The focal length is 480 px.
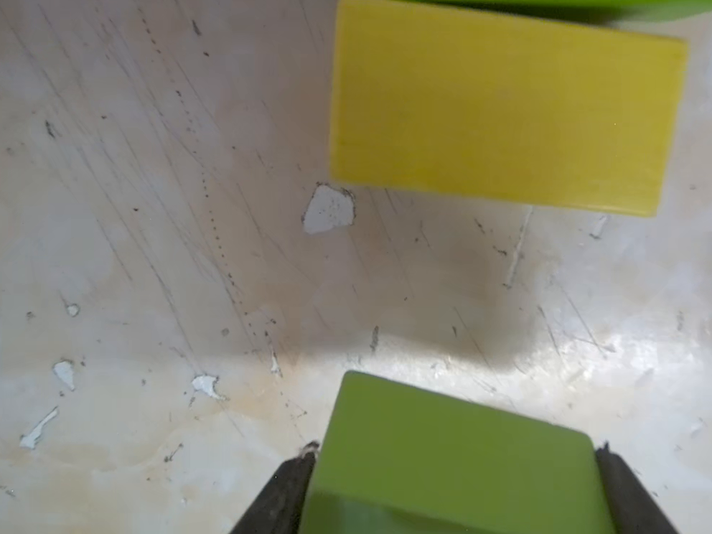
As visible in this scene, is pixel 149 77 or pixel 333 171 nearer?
pixel 333 171

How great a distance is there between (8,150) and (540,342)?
0.435 feet

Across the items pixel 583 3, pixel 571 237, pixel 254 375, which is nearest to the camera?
pixel 583 3

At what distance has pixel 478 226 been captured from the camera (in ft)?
0.37

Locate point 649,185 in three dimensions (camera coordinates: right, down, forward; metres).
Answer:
(0.052, -0.013, 0.076)

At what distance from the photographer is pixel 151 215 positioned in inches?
4.88

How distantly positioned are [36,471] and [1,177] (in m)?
0.07

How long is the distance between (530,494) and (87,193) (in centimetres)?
11.3

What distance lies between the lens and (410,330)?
0.406 feet

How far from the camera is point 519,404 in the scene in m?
0.13

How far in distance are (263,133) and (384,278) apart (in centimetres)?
4.3

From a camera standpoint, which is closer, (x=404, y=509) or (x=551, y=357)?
(x=404, y=509)

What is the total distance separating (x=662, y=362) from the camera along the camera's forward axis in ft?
0.38

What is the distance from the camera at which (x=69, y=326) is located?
0.449ft

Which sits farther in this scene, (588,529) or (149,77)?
(149,77)

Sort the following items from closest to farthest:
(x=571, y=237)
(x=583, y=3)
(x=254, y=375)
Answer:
(x=583, y=3) → (x=571, y=237) → (x=254, y=375)

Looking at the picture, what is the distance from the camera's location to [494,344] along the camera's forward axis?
0.12 metres

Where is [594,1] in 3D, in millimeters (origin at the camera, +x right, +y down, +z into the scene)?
(39, -40, 69)

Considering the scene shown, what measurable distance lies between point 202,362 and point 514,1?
0.11 m

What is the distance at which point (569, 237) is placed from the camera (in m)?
0.11

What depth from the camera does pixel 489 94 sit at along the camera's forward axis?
0.250 feet

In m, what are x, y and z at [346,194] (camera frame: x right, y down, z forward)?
(-0.001, -0.016, 0.115)

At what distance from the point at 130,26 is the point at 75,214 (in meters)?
0.04
